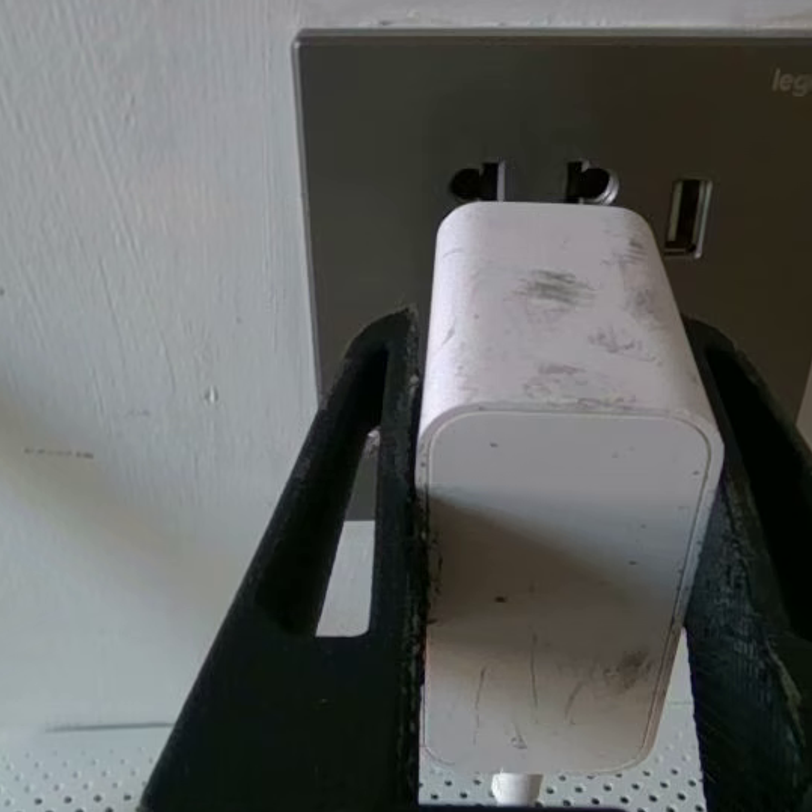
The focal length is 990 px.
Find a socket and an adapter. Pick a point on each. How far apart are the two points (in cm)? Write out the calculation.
Socket: at (772, 133), depth ≈ 15.3 cm
Adapter: at (562, 433), depth ≈ 9.3 cm
Difference in the image plane ≈ 5.9 cm
Depth difference = 15.3 − 9.3 = 6.0 cm
Total distance = √(difference in the image plane² + depth difference²) = √(5.9² + 6.0²) = 8.4 cm
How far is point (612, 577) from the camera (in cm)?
10.3
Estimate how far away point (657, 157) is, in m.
0.154
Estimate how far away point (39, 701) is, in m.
0.218
